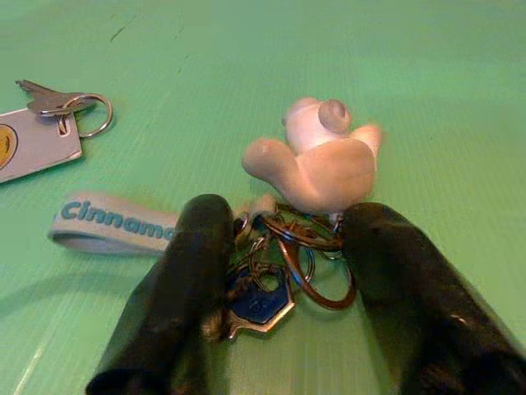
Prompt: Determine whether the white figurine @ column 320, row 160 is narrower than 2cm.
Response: No

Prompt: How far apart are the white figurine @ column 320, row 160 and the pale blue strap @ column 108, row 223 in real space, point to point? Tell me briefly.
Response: It comes to 6.4cm.

